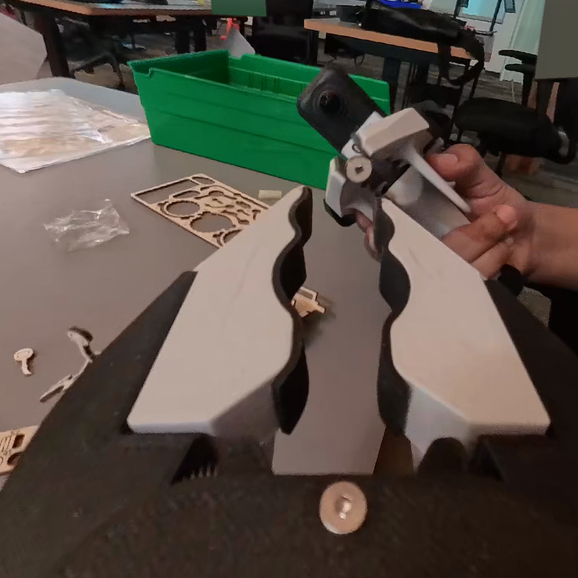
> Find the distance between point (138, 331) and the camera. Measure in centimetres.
8.7 cm
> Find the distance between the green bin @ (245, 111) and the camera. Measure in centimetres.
45.1 cm
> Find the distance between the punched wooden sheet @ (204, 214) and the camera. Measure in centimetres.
41.8 cm
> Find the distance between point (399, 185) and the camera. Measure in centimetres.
22.5 cm
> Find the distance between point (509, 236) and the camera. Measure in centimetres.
24.4 cm
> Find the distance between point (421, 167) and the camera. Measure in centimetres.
17.2 cm
